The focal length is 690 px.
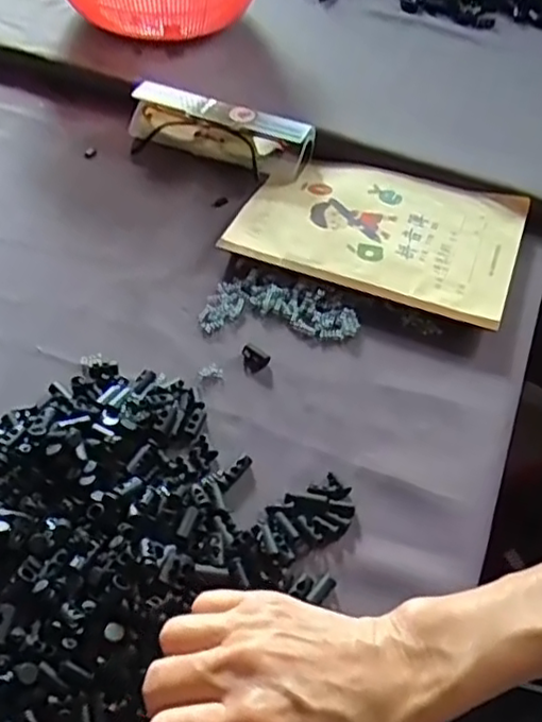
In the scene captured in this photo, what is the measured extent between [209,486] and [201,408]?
0.057m

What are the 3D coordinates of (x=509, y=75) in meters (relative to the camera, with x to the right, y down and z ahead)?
(0.257, -0.307, 0.751)

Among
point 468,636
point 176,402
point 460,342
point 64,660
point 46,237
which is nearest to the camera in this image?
point 468,636

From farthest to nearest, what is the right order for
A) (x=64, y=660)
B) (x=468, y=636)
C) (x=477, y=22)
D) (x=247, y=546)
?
(x=477, y=22), (x=247, y=546), (x=64, y=660), (x=468, y=636)

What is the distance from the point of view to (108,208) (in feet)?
1.823

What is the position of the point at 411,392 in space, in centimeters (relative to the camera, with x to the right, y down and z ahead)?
(9.3, 2.1, 45.5)

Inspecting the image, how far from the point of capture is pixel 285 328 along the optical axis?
483 millimetres

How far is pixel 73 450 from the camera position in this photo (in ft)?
1.275

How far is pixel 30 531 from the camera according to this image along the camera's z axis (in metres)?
0.361

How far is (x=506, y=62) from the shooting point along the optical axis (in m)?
0.738

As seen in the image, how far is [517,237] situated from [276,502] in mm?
293

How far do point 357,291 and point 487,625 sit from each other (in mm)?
264

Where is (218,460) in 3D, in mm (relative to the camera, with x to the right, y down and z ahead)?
(-31, 60, 414)

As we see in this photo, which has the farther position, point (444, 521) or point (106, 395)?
point (106, 395)

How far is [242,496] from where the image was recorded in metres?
0.400

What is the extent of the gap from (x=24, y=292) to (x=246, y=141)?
0.723 ft

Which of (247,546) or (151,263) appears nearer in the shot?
(247,546)

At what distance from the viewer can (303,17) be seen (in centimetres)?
77.5

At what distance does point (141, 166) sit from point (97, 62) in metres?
0.151

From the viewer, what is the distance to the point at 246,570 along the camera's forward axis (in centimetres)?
36.5

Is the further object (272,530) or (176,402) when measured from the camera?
(176,402)

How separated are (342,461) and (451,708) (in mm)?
168

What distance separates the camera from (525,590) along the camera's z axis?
303mm
